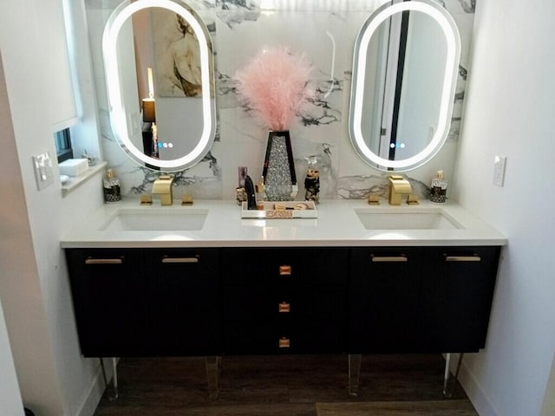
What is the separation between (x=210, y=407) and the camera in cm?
209

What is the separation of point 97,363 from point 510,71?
7.34ft

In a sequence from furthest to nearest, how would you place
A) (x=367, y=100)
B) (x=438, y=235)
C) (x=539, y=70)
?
(x=367, y=100), (x=438, y=235), (x=539, y=70)

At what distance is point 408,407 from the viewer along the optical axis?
6.85ft

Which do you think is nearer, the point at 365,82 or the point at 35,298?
the point at 35,298

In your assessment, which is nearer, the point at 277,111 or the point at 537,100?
the point at 537,100

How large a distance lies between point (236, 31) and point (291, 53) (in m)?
0.28

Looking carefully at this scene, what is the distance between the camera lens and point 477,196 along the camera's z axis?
81.2 inches

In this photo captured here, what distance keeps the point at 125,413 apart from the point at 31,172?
1.20 m

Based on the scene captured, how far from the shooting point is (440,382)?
2238 millimetres

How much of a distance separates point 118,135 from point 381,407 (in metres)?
1.84

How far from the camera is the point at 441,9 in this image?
6.82ft

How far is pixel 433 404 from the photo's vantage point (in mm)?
2109

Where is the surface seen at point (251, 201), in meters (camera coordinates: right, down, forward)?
(-0.12, -0.03, 2.09)

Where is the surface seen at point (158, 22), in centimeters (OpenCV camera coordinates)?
(-56, -87, 207)

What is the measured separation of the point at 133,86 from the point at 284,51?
750 millimetres

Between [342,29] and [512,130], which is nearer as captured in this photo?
[512,130]

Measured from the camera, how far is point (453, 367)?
226cm

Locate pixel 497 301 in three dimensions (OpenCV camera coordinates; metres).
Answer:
(0.94, 0.40, 1.89)

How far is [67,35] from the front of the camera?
2.00 m

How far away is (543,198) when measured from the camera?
5.11 ft

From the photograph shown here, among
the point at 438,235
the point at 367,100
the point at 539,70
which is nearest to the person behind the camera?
the point at 539,70

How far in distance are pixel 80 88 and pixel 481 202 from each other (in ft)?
6.38
